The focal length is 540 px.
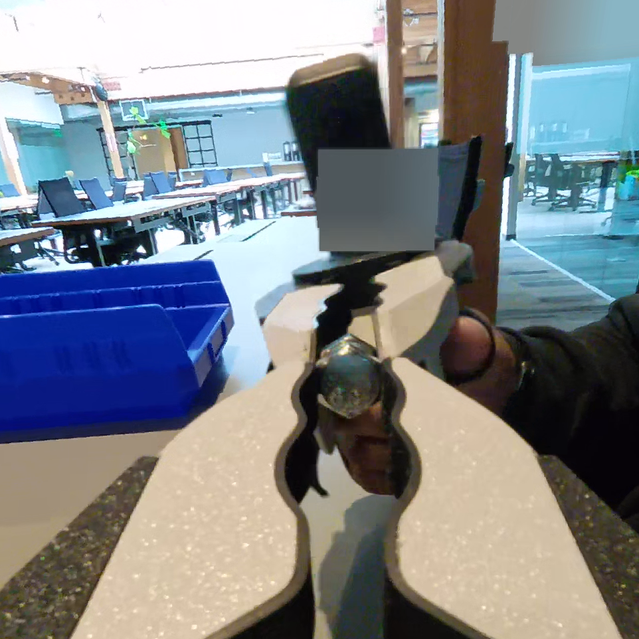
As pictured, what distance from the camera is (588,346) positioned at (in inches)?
14.36

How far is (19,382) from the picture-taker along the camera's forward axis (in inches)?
17.66

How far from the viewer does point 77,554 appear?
0.240 feet

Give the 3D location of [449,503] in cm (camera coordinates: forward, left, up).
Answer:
(8.1, -2.1, -3.1)

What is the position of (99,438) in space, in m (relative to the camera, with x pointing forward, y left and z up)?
(0.439, 0.180, -0.106)

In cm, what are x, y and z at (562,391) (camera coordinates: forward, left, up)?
(33.2, -15.6, -5.1)

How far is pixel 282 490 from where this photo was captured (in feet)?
0.278

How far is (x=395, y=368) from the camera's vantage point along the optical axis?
0.397ft

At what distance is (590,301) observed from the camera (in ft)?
11.518

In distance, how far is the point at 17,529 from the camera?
12.73 inches

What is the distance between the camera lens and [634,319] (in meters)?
0.369

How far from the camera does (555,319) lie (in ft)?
10.514
